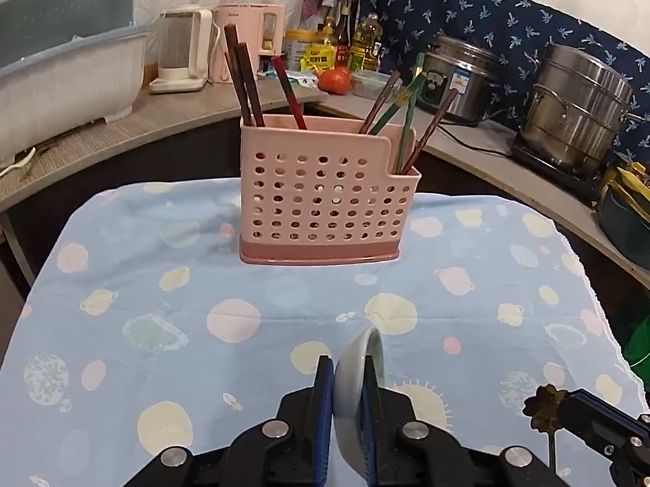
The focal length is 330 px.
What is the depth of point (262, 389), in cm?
25.4
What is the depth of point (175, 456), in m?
0.063
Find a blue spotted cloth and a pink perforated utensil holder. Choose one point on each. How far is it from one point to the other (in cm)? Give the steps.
Blue spotted cloth: at (416, 8), depth: about 97.3 cm
Pink perforated utensil holder: at (322, 196), depth: about 31.8 cm
Gap across the image: about 102.6 cm
Depth gap = 97.3 - 31.8 = 65.5 cm
Straight-line distance = sqrt(gap across the image^2 + depth gap^2) = sqrt(102.6^2 + 65.5^2) = 121.7 cm
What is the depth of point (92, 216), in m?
0.336
